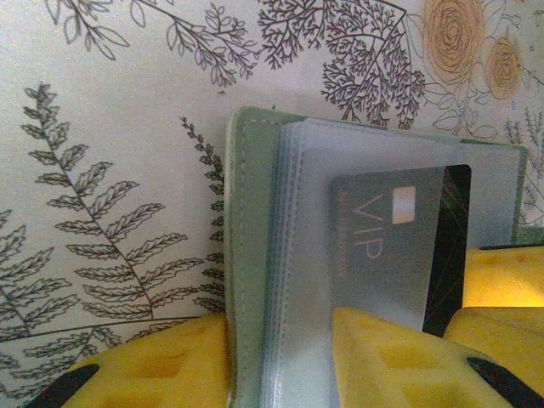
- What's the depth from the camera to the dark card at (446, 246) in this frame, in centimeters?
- The camera is 11.6 cm from the dark card at (446, 246).
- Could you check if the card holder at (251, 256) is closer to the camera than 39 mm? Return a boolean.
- false
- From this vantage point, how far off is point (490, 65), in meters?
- I'd estimate 0.145 m.
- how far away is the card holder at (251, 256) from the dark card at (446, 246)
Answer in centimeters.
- The distance is about 7.2 cm.
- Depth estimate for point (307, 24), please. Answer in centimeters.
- 9.3 cm from the camera.
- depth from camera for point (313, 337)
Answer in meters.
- 0.096 m or so.
